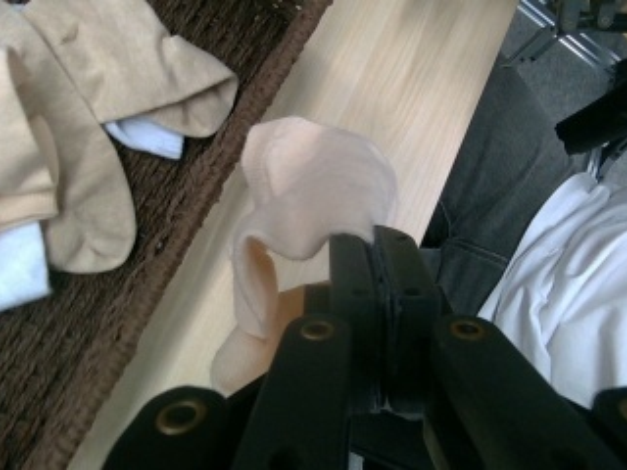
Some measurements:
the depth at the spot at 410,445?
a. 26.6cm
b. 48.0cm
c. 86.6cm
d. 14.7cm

b

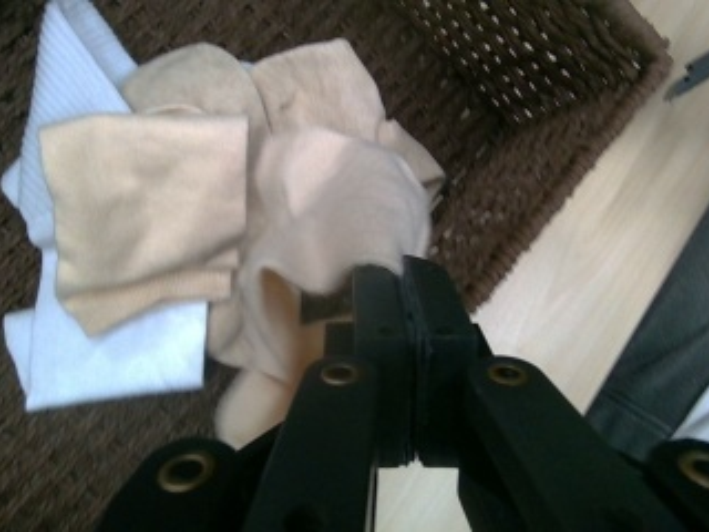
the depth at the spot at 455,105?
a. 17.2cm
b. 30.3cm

b

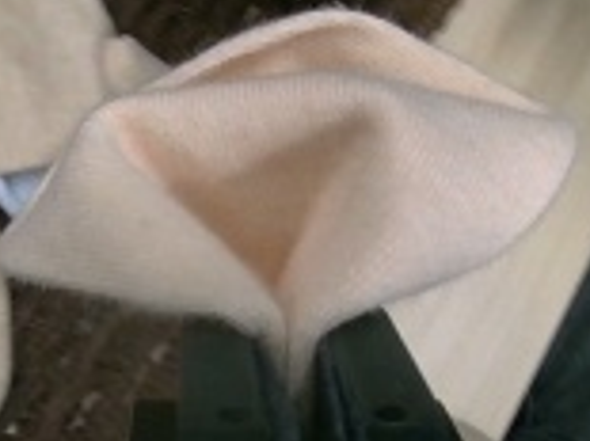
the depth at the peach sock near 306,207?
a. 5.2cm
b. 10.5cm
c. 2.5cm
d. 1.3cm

b

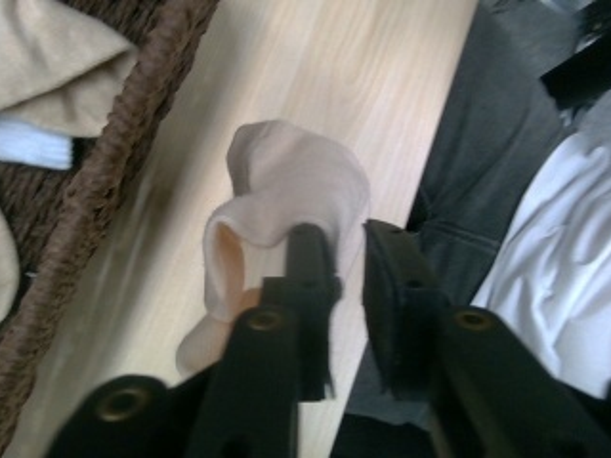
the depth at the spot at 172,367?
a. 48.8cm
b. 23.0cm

b

